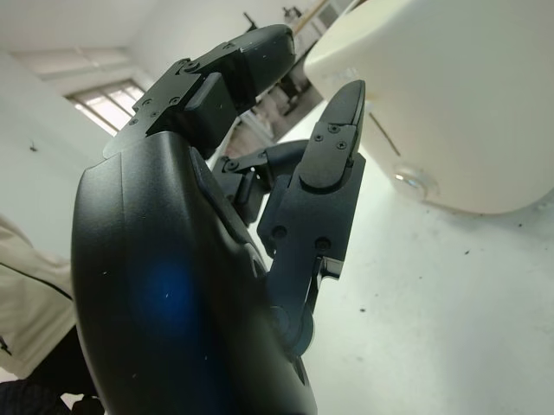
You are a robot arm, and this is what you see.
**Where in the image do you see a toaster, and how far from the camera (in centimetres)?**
<467, 96>, 13.3 cm

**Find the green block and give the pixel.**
I can't spot any green block.

